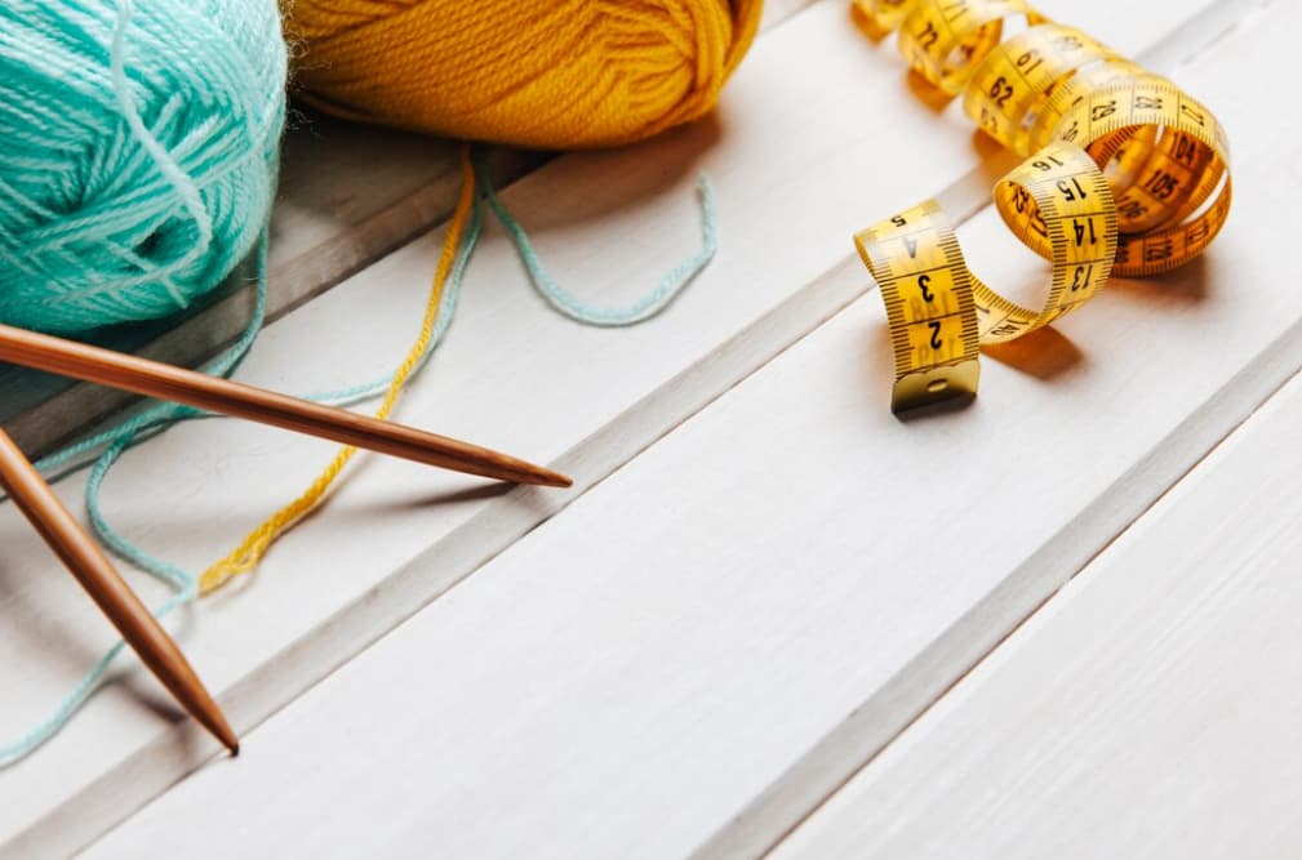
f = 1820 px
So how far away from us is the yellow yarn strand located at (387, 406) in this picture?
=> approx. 42.5 cm
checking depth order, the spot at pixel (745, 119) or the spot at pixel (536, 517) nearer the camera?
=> the spot at pixel (536, 517)
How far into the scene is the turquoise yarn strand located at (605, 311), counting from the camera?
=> approx. 44.0 cm
